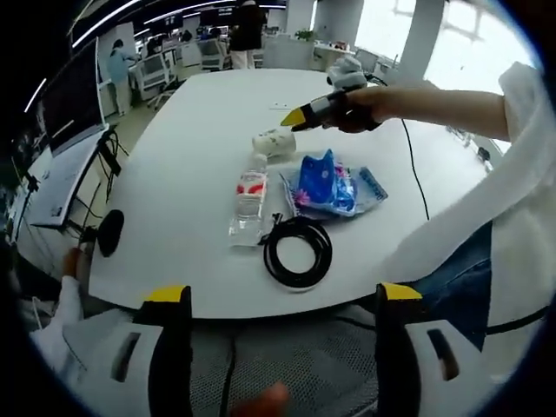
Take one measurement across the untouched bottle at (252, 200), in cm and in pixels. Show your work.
Actual size ~ 4.5 cm
Edge pixels: (235, 199), (264, 201)
Size in pixels = sqrt((264 - 235)**2 + (201 - 199)**2) = 29 px
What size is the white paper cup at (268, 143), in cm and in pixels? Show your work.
Actual size ~ 9.0 cm
Edge pixels: (253, 146), (295, 139)
Size in pixels = sqrt((295 - 253)**2 + (146 - 139)**2) = 43 px
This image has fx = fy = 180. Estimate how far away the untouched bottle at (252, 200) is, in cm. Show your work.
Depth = focal length * actual size / size in pixels = 180 * 4.5 / 29 = 27.9 cm
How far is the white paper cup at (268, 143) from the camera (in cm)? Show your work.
Depth = focal length * actual size / size in pixels = 180 * 9.0 / 43 = 37.7 cm
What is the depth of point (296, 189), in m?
0.337
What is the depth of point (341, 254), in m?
0.294
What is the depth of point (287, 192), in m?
0.330
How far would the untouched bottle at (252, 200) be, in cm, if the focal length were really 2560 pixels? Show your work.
Depth = focal length * actual size / size in pixels = 2560 * 4.5 / 29 = 397.2 cm
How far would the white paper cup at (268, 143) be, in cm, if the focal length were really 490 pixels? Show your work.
Depth = focal length * actual size / size in pixels = 490 * 9.0 / 43 = 102.6 cm
